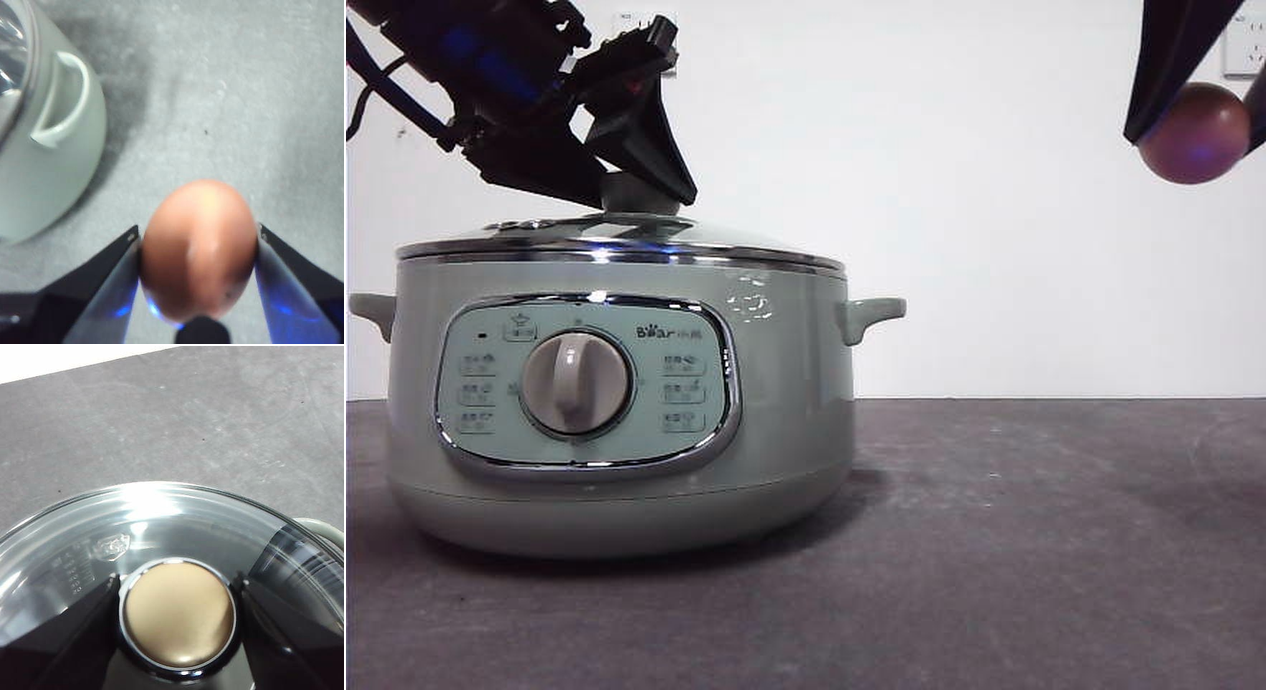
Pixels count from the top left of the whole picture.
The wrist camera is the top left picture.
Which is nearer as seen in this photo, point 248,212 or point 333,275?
point 248,212

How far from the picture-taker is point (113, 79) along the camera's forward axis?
0.39m

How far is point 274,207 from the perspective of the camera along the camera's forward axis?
0.31 metres

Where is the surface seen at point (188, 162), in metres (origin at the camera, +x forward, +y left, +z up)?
(0.342, -0.017, 0.010)

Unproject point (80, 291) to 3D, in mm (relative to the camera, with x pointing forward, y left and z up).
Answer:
(82, 22, -30)

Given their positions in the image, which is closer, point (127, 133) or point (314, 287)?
point (314, 287)

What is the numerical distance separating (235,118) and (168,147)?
0.08 m

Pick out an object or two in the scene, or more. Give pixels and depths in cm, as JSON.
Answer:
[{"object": "egg", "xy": [198, 251], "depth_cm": 10.0}]

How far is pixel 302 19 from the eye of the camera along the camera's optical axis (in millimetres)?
351

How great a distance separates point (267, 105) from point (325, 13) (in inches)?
4.93

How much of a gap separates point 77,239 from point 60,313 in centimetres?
29.6

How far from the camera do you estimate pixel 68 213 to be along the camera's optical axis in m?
0.36

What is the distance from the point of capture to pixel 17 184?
0.854 ft

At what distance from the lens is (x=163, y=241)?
0.350ft

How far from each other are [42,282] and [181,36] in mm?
313

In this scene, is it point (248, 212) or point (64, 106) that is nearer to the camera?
point (248, 212)

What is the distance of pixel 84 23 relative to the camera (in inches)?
16.71

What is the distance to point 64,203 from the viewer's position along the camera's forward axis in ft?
1.05
